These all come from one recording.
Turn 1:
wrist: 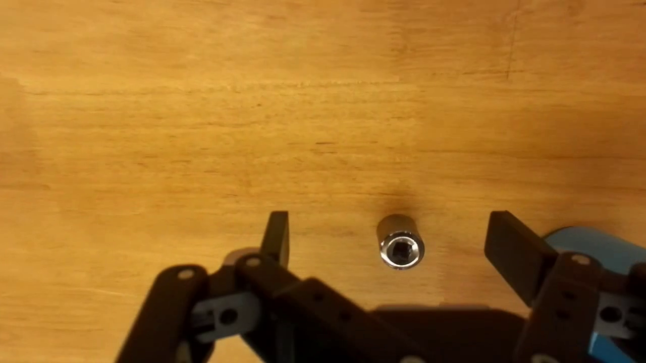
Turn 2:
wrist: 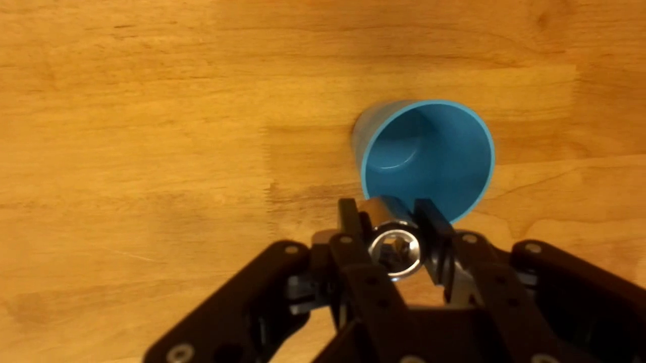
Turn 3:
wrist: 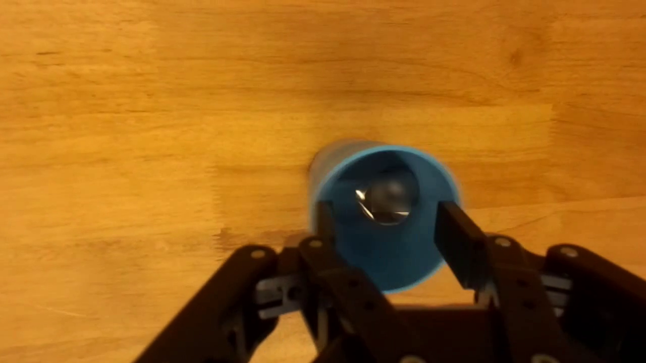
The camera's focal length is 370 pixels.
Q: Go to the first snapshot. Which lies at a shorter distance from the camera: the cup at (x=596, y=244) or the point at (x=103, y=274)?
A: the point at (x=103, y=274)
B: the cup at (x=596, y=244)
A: B
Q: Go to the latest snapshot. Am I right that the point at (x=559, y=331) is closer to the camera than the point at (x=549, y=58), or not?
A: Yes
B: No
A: A
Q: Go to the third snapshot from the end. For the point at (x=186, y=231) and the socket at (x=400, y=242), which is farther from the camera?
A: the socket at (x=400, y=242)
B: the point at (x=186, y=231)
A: B
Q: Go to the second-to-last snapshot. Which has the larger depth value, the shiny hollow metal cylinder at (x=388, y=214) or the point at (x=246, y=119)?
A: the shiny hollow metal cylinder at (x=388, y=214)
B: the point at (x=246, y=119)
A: B
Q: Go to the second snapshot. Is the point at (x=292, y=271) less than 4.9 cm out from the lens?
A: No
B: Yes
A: A
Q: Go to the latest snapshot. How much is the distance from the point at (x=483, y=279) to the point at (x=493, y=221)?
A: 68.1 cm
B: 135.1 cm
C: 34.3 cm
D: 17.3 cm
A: D
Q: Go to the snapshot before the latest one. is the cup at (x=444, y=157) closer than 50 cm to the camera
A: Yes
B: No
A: A
